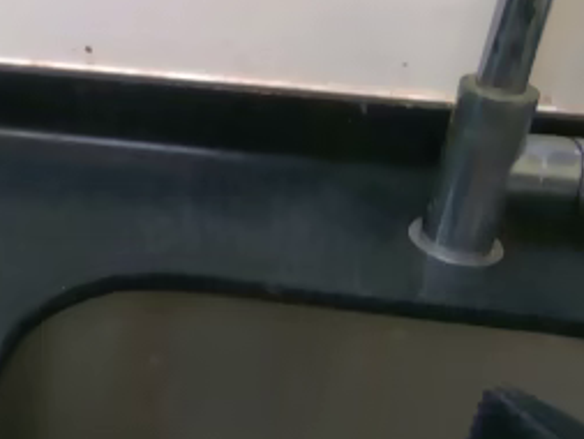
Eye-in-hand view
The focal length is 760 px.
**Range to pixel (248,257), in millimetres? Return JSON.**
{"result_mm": 400}

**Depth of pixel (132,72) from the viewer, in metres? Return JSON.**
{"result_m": 0.468}

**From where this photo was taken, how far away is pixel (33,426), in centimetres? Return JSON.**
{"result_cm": 30.7}

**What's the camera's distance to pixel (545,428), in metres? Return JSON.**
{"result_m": 0.094}

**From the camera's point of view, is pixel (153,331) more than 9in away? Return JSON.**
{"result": true}

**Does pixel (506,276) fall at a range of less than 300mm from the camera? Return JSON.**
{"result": false}

